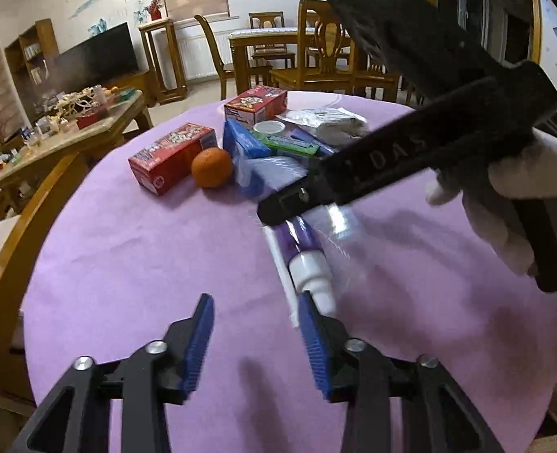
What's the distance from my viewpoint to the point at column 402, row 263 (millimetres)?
172 mm.
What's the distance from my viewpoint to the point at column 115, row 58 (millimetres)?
2157 mm.
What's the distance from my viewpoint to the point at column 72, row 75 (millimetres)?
2078 mm.
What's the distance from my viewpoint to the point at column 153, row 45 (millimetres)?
2280 mm.
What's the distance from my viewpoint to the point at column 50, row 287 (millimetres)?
152 mm.
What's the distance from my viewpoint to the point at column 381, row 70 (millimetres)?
1583 mm.
